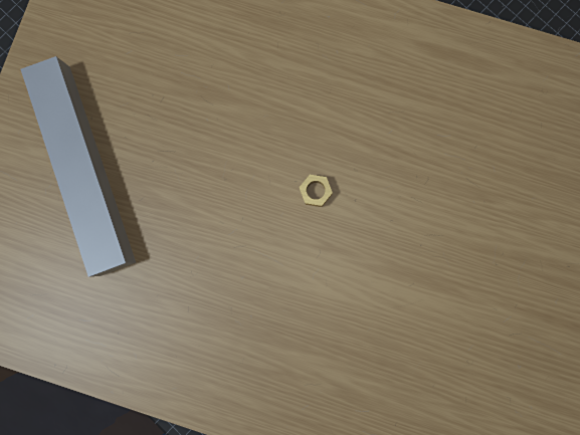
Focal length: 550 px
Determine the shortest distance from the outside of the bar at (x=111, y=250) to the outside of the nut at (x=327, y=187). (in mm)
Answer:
119
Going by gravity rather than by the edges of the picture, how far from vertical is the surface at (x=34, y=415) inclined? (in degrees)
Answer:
0
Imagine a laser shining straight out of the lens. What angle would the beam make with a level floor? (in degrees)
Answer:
84
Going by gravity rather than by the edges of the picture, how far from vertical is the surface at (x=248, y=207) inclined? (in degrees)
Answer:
90
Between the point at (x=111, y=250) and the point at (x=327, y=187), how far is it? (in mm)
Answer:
143
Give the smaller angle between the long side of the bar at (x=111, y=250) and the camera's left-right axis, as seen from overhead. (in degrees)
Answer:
69
